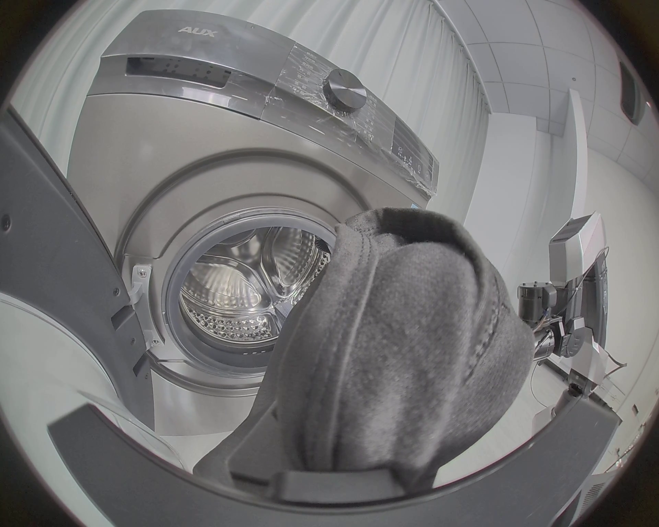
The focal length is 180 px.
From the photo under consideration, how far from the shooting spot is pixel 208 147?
139 mm

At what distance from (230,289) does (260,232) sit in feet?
0.700

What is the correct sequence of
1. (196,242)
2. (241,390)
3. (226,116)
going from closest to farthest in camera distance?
(226,116)
(196,242)
(241,390)

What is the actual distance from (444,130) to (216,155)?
173.4 centimetres

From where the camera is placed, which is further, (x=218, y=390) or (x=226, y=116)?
(x=218, y=390)

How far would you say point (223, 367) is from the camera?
0.869ft

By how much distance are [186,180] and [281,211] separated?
11.6cm

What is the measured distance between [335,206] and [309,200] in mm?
44

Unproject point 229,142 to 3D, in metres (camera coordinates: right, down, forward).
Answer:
(-0.103, -0.123, 0.147)

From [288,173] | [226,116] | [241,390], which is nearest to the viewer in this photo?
[226,116]

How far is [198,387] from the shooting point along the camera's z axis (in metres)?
0.243

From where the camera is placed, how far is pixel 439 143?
1.109m

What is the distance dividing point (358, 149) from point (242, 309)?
0.553 m

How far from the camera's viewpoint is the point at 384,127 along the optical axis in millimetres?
226

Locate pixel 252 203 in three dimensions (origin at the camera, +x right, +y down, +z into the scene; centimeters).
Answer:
(-9.2, -7.1, 19.8)

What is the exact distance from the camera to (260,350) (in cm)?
36.4

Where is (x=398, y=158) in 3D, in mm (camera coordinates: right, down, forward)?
(113, -171, 255)

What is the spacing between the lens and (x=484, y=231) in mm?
1784

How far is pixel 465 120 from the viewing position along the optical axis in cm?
121.0

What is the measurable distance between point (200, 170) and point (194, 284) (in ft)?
1.409

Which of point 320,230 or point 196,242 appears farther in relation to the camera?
point 320,230

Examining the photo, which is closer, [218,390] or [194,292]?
[218,390]

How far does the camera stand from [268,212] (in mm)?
207
